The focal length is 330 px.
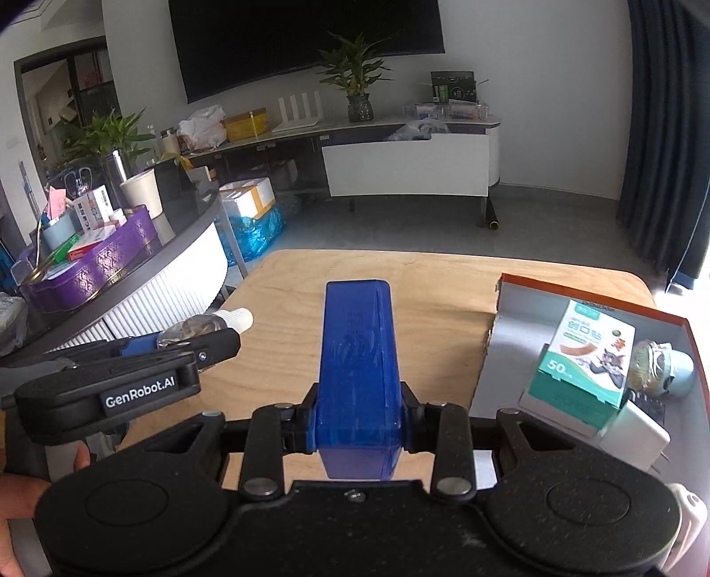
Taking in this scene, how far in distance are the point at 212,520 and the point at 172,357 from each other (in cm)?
8.6

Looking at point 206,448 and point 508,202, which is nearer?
point 206,448

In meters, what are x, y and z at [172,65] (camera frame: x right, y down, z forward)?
(-1.086, -1.450, 1.318)

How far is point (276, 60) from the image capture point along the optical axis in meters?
1.209

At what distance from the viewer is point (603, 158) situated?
44.25 inches

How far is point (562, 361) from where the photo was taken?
0.677 ft

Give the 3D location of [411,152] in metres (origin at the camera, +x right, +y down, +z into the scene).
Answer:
(0.190, -0.554, 1.047)

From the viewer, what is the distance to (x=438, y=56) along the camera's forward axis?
3.587 feet

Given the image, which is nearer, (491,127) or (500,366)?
(500,366)

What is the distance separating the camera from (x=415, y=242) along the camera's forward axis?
4.084 feet

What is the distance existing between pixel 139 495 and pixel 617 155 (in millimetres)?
1816

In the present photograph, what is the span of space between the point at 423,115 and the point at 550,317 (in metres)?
1.108

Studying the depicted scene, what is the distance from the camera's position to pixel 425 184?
112.4cm

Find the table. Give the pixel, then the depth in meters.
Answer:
(435, 284), 0.396 meters

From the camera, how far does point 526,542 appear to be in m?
0.038

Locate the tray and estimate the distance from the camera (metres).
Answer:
(510, 350), 0.296 metres

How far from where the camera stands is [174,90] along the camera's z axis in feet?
4.673

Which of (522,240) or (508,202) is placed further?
(508,202)

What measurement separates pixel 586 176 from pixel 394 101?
3.269 ft
